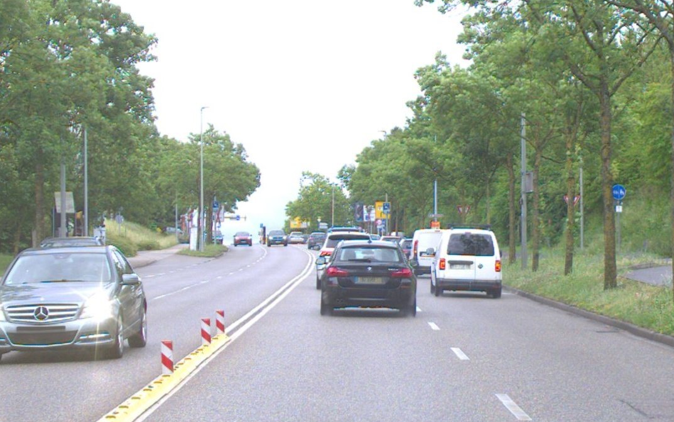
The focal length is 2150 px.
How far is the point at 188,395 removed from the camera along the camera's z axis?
20524 mm

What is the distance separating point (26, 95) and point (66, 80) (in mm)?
1323

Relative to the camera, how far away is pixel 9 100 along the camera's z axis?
184ft

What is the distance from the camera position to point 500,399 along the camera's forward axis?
20.1 meters

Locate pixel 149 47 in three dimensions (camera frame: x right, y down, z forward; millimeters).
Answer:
(-5772, -4987, 66520)

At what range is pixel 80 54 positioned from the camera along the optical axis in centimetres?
5630

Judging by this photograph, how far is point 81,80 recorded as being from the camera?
55.6m

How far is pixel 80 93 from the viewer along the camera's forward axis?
56.5 meters

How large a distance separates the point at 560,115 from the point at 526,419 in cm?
4738

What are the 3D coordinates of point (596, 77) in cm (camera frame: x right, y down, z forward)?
(565, -288, 4683)

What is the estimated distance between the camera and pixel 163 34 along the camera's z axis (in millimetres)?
67149

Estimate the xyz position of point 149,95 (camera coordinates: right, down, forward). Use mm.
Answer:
(-5728, -3493, 65912)

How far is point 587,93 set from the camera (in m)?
56.4

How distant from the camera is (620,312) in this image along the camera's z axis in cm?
4130

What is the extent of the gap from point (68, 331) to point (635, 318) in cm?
1469
